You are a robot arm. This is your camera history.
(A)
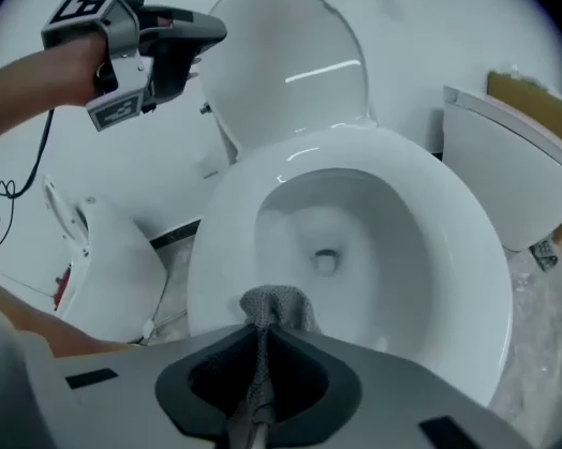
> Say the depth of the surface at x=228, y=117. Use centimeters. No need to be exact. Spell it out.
thirty-four centimetres
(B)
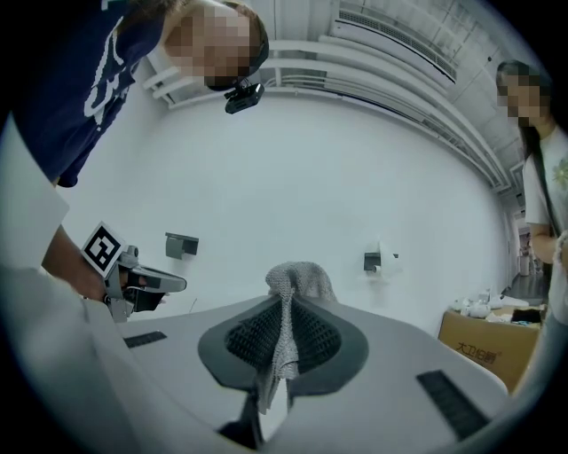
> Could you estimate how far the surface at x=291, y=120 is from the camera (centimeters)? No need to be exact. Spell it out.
ninety-six centimetres
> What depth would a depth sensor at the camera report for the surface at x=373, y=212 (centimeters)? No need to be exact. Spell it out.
seventy-nine centimetres
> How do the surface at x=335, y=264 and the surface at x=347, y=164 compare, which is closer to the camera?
the surface at x=335, y=264
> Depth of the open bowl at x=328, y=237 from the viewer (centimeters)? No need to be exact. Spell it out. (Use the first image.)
forty-three centimetres
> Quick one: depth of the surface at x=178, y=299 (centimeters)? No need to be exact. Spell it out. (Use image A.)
sixty-six centimetres
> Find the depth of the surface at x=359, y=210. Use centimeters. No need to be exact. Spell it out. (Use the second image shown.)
seventy-nine centimetres
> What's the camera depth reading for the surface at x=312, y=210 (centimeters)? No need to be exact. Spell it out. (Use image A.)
forty-one centimetres
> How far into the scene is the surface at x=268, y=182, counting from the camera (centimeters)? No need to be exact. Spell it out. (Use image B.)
eighty-three centimetres
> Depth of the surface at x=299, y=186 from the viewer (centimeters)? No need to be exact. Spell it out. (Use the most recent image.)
eighty-three centimetres
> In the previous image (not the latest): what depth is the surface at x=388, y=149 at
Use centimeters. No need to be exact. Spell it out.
twenty-four centimetres
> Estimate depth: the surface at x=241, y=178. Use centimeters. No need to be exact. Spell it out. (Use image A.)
twenty-nine centimetres
